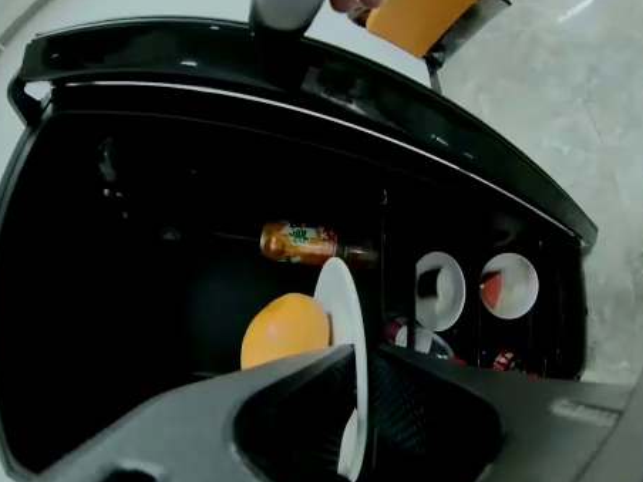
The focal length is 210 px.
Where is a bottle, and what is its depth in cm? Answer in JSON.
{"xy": [300, 242], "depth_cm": 30.5}
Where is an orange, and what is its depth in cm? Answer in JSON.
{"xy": [285, 330], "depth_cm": 14.1}
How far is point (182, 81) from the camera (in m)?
0.103
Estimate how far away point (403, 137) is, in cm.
17.0
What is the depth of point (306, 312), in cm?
15.2
